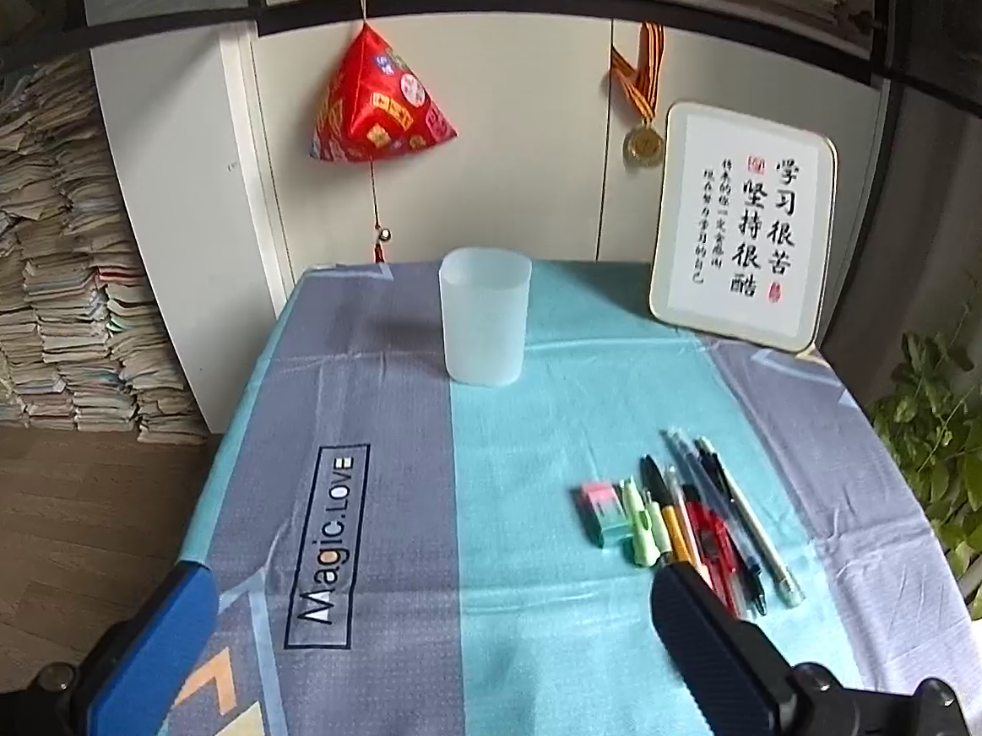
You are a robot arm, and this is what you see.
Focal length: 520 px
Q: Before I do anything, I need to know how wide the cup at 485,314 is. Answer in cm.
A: Approximately 6.6 centimeters.
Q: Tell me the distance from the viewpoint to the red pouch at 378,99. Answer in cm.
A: I'd estimate 54.1 centimeters.
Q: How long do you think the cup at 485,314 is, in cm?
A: 11.7 centimeters end to end.
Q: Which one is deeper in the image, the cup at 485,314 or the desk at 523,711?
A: The cup is further away.
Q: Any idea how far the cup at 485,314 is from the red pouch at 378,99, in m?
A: About 0.364 meters.
